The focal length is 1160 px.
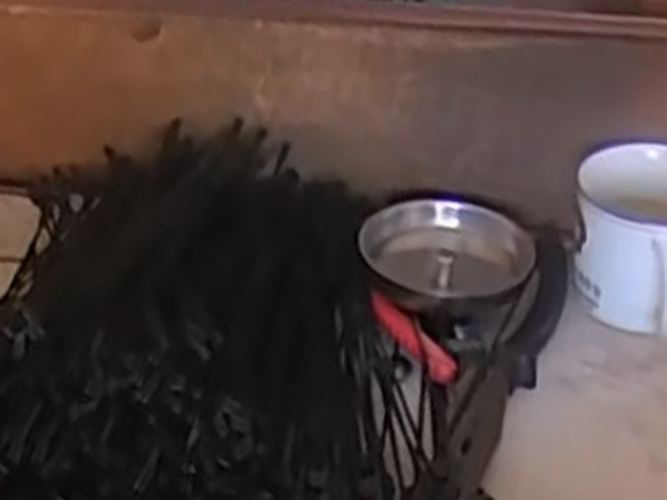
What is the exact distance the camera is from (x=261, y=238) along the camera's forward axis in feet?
1.702

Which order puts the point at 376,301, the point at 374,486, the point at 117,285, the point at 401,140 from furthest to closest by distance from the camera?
the point at 401,140 → the point at 376,301 → the point at 117,285 → the point at 374,486

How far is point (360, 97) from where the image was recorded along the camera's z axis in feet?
1.856

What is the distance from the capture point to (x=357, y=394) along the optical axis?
47.2 cm

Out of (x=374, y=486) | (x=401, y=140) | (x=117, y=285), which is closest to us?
(x=374, y=486)

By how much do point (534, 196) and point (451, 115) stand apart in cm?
5.9

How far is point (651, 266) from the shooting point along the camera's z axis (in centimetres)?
48.8

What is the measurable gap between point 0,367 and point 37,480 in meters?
0.050

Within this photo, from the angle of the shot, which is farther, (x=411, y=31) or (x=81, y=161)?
(x=81, y=161)

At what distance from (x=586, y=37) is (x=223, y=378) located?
0.227 metres

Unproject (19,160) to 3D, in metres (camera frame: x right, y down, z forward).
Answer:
(-0.172, -0.049, 0.637)

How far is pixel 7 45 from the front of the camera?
59.4cm

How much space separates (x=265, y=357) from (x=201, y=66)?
0.177 metres

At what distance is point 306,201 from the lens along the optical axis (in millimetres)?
573

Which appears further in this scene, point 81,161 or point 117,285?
point 81,161

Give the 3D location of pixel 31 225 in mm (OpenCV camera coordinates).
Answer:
(-156, -13, 600)

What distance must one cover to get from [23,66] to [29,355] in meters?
0.213

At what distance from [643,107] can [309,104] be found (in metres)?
0.160

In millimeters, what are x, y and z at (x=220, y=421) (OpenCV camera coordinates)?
(-41, 62, 428)

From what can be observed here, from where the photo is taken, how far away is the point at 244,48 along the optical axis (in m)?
0.567

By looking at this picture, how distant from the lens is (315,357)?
0.479 m

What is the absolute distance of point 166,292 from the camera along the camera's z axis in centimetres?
46.7

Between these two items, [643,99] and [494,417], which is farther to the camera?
[643,99]
